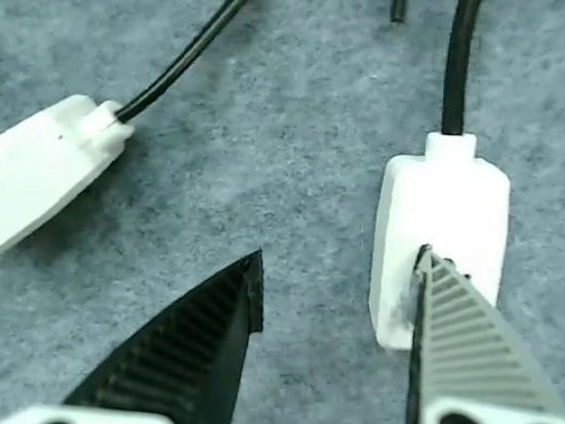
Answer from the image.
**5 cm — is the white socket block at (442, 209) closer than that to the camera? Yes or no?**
no

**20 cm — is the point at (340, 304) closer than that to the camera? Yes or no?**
yes

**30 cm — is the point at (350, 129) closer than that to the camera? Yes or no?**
yes

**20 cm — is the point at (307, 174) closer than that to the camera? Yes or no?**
yes

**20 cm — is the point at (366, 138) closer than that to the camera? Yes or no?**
yes

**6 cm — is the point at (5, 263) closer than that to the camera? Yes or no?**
no

